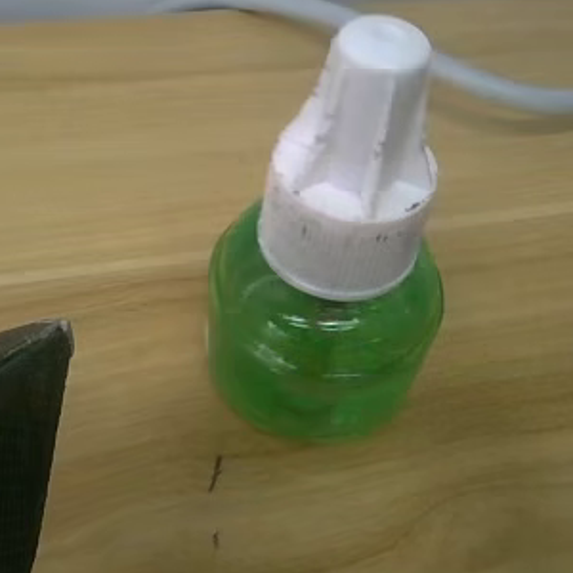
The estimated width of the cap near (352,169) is 0.022 meters.
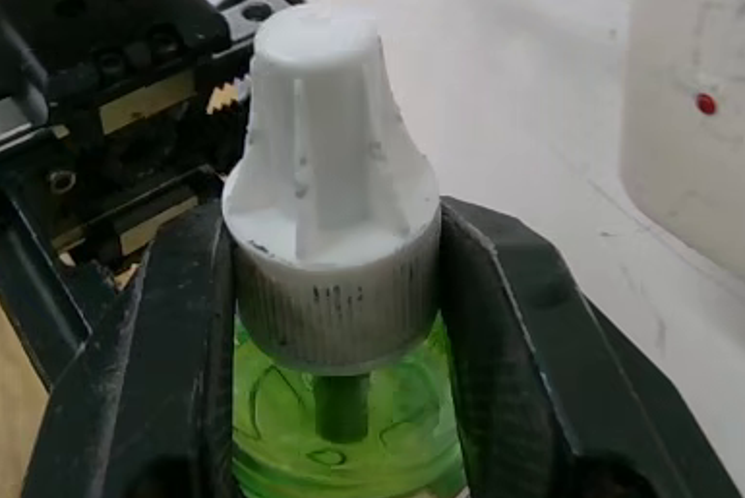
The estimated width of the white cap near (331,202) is 0.025 meters.
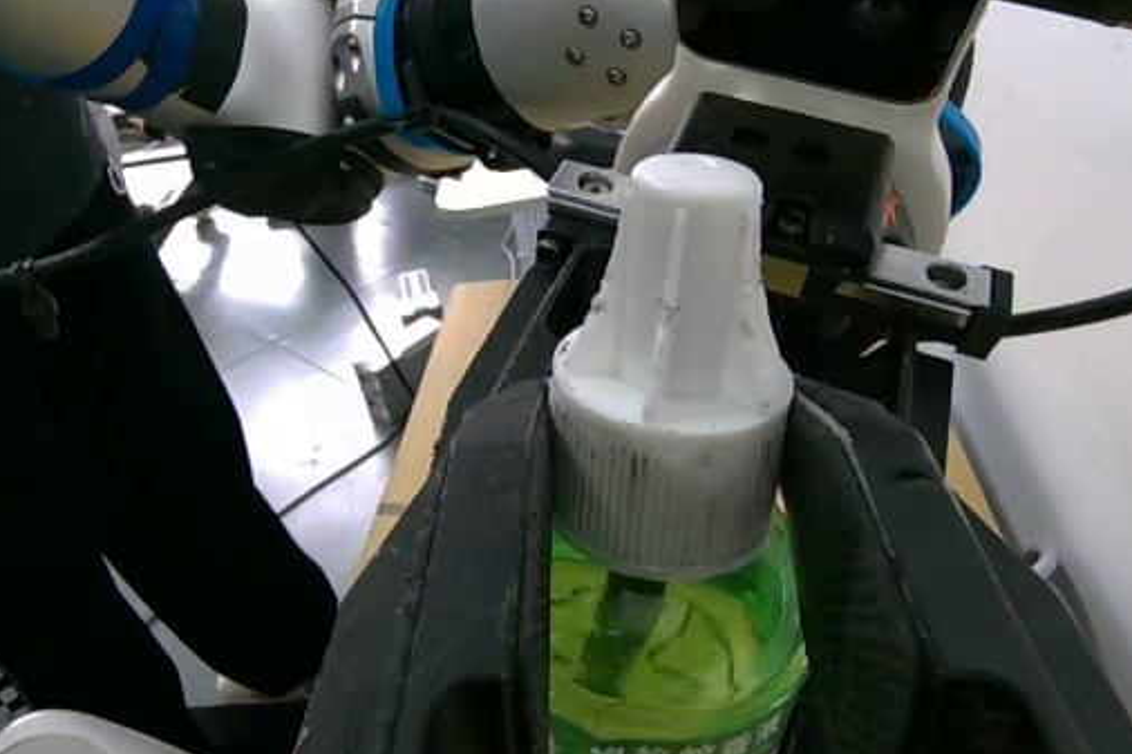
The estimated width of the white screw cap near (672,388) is 0.025 meters.
